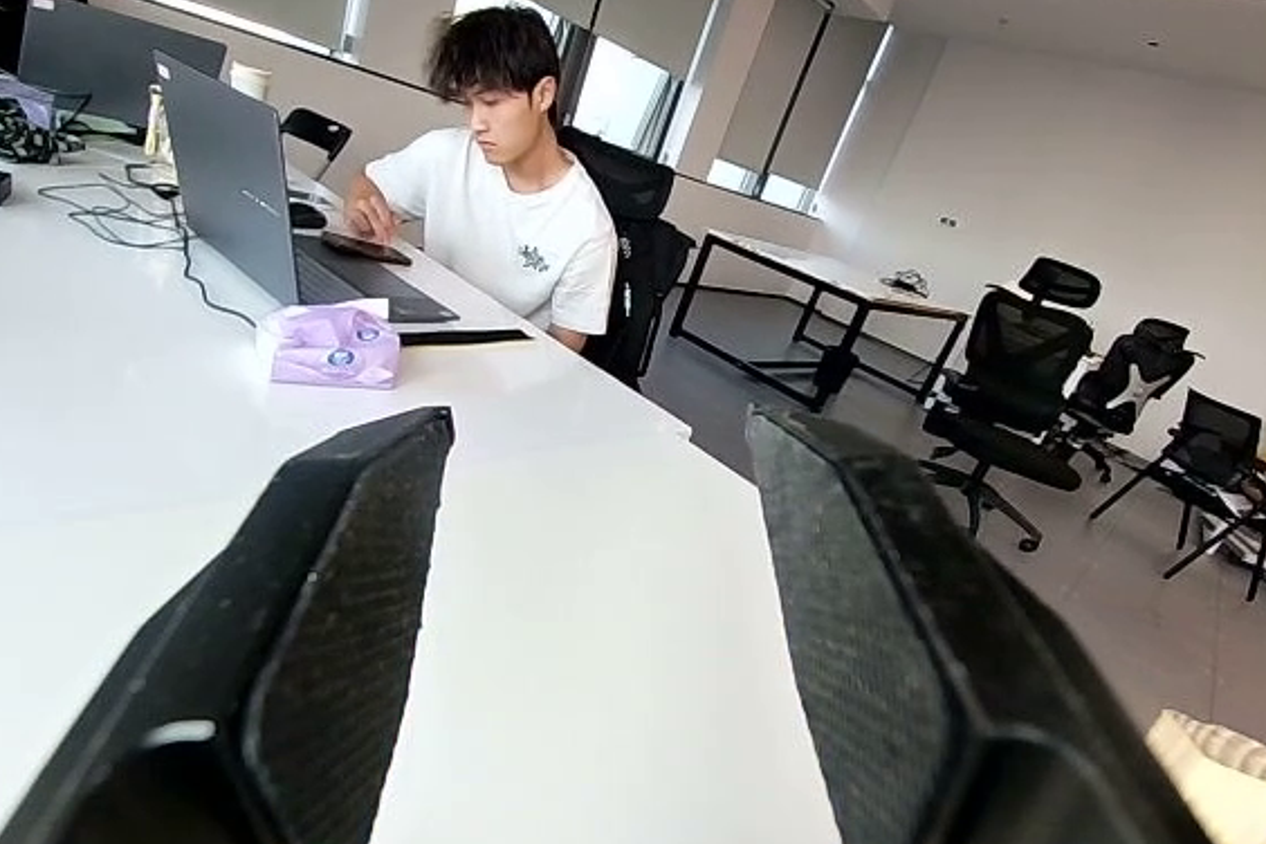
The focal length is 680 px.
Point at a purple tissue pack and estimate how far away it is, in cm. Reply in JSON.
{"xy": [317, 344], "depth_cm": 64.6}
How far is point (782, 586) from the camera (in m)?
0.089
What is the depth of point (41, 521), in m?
0.406
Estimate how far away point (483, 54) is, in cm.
101.2
